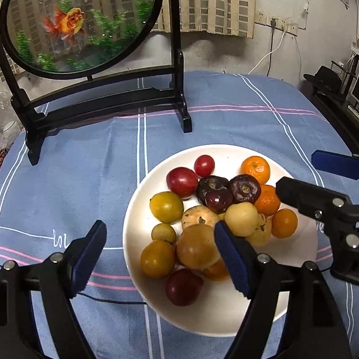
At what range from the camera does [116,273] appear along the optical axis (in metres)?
0.188

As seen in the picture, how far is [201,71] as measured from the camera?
473mm

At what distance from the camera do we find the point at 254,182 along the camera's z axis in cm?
20.9

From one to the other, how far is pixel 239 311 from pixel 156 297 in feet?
0.324

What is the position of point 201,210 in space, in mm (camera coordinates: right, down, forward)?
(25, 35, 202)

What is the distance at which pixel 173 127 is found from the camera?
34.7 centimetres

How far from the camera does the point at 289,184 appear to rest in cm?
9.6

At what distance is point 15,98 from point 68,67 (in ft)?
0.443

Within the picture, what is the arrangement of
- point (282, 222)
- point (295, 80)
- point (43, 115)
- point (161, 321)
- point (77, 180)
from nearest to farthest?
1. point (161, 321)
2. point (282, 222)
3. point (77, 180)
4. point (43, 115)
5. point (295, 80)

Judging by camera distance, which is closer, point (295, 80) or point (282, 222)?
point (282, 222)

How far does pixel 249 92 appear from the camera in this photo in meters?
0.402

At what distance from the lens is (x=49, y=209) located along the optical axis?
227mm

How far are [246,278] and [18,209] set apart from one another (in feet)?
1.150

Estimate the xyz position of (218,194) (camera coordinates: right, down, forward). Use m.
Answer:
(0.044, 0.016, 0.199)

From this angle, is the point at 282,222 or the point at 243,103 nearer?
the point at 282,222

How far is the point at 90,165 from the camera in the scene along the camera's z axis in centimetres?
27.8

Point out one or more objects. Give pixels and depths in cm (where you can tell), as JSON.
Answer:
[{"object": "pale yellow fruit", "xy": [241, 219], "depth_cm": 17.2}, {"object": "thin black cable", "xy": [107, 300]}, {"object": "black stand", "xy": [104, 107], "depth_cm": 32.7}, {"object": "round brown fruit", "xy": [197, 247], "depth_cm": 15.1}, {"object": "white plate", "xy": [206, 316], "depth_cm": 15.1}]

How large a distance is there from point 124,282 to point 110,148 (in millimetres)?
227
